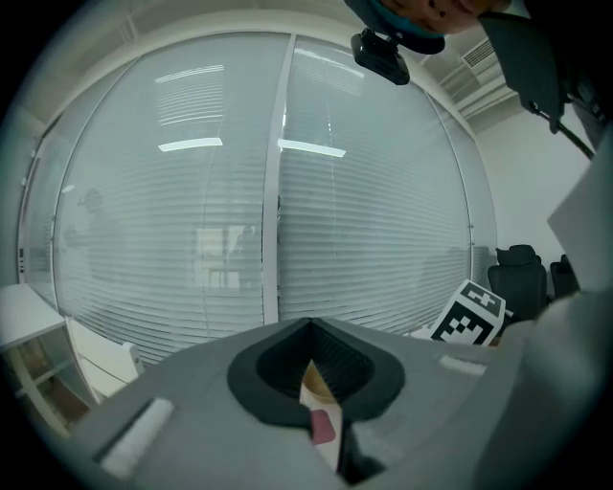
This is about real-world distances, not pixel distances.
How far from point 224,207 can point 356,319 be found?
0.437 metres

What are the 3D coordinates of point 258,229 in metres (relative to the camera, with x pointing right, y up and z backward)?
(-0.110, 0.035, -0.306)

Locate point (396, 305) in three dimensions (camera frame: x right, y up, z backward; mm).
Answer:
(281, -194, -400)

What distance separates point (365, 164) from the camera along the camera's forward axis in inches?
15.44

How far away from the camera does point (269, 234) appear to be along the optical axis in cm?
30.2

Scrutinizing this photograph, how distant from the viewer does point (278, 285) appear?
1.020ft

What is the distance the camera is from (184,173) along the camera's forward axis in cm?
26.0

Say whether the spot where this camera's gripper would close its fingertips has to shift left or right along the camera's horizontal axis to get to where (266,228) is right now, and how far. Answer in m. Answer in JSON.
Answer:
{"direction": "left", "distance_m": 0.097}

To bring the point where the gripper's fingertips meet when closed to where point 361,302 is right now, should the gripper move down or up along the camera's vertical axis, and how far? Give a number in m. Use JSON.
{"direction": "down", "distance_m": 0.106}

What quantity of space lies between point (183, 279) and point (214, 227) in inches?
5.44

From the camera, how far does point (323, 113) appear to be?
1.204 ft

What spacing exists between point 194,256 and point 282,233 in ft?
0.665

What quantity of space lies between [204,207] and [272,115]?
1.025 ft

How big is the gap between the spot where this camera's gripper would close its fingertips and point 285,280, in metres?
0.223

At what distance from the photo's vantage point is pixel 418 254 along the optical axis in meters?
0.432

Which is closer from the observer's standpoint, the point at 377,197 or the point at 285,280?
the point at 285,280

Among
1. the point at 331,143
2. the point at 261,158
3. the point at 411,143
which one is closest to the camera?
the point at 261,158

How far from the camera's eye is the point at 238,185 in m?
0.296

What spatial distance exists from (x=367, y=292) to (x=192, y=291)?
0.437 meters

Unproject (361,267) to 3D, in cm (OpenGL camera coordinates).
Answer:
(14.4, -6.0, -37.2)

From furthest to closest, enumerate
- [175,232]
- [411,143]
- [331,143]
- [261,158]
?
[411,143] → [331,143] → [261,158] → [175,232]

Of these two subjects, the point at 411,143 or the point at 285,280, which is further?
the point at 411,143

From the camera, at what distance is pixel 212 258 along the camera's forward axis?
0.277 meters

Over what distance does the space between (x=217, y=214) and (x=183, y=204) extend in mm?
92

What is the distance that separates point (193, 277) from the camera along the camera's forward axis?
0.864 feet

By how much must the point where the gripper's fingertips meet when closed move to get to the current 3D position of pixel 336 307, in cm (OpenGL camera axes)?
(6.5, -10.8, -24.0)

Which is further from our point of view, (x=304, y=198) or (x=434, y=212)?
(x=434, y=212)
